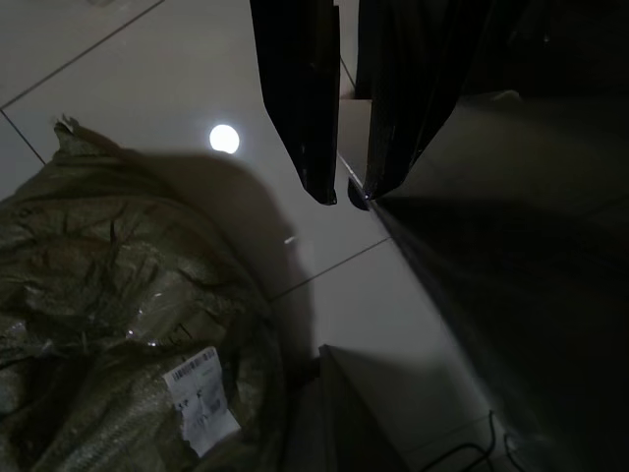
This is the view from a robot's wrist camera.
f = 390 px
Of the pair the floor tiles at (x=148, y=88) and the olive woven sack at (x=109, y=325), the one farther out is the floor tiles.
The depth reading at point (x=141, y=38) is 645 millimeters.
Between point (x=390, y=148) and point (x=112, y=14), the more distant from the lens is point (x=112, y=14).
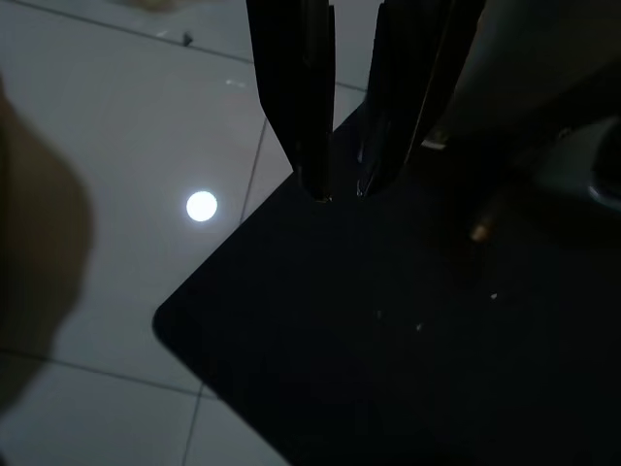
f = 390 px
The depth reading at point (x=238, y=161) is 631 millimeters.
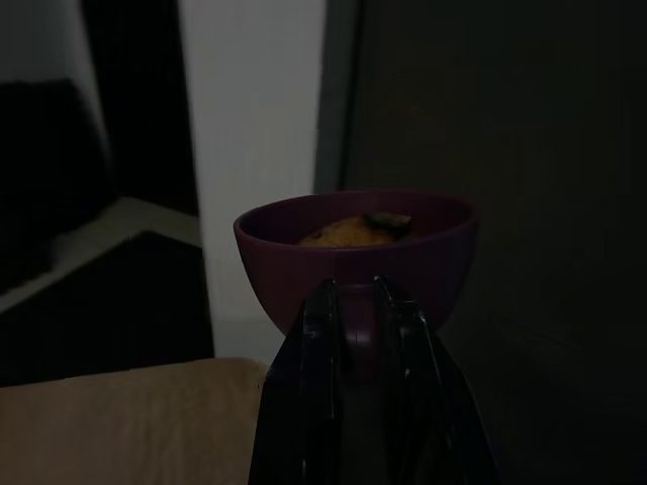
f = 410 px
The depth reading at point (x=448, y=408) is 65 millimeters.
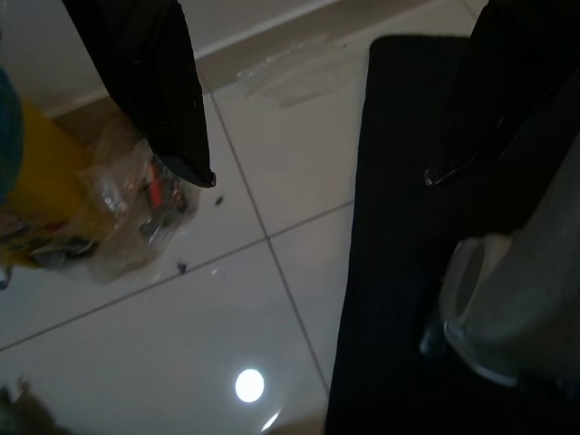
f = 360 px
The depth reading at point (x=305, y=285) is 595 millimeters.
